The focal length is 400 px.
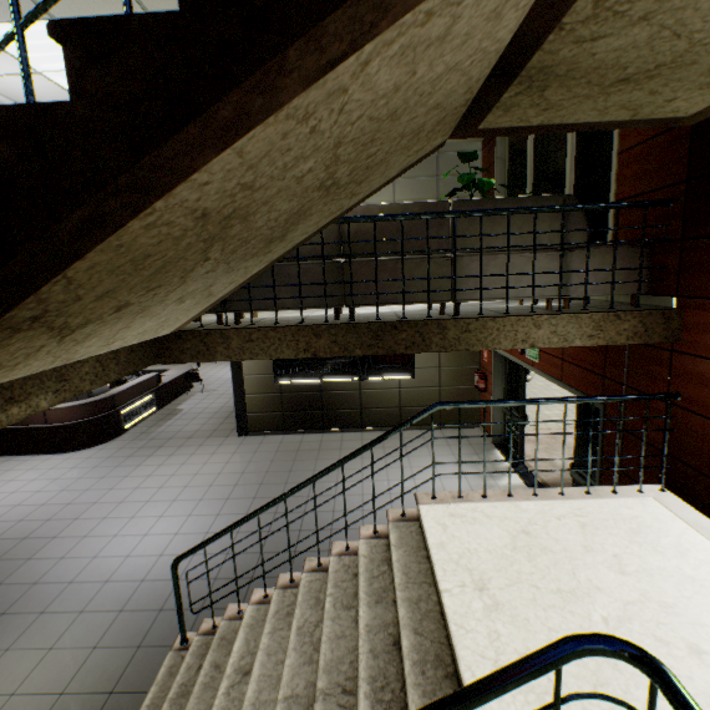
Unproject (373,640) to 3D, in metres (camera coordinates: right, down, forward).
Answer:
(0.13, 2.01, 2.85)

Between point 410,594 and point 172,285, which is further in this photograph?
point 410,594

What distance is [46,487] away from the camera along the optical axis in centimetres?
814

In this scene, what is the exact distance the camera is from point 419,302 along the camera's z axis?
13.0 feet

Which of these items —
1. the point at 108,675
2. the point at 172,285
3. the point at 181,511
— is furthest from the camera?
the point at 181,511

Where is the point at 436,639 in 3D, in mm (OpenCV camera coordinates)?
(530, 1847, 2643)

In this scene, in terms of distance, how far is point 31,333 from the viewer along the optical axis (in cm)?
156

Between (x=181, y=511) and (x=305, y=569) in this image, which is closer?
(x=305, y=569)

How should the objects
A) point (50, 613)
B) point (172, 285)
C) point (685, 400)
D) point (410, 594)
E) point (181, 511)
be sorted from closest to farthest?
point (172, 285) → point (410, 594) → point (685, 400) → point (50, 613) → point (181, 511)

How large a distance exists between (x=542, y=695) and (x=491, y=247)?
3.25 meters

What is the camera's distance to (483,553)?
316cm

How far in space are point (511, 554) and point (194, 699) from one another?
9.44 feet

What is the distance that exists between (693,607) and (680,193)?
3265 millimetres

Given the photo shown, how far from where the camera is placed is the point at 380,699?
97.0 inches

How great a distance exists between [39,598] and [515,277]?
7.04 m

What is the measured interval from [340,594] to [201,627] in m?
1.88

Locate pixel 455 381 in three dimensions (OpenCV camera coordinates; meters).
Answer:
(2.51, 0.65, 10.02)

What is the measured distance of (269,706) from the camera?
2955 millimetres

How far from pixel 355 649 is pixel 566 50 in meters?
4.05

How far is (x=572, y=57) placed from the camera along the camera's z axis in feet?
7.14

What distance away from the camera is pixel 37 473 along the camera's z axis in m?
8.76

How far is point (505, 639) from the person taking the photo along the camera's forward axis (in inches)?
95.6

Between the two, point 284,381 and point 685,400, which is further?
point 284,381
